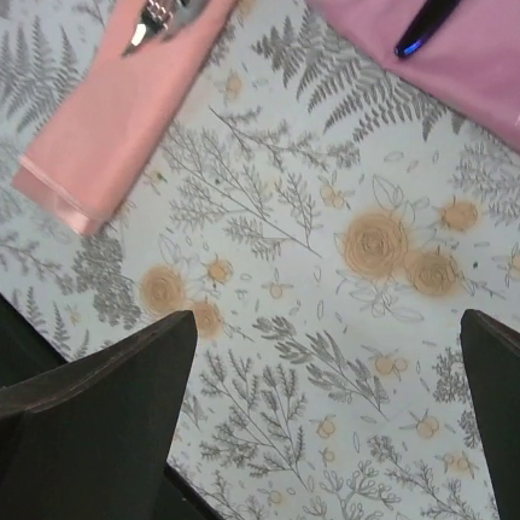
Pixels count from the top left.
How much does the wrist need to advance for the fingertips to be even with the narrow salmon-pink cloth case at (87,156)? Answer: 0.210 metres.
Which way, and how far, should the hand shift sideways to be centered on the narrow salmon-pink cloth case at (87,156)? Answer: Left 0.185 metres.
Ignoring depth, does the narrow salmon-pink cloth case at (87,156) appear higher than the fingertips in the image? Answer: Yes.
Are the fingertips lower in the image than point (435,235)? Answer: Yes.
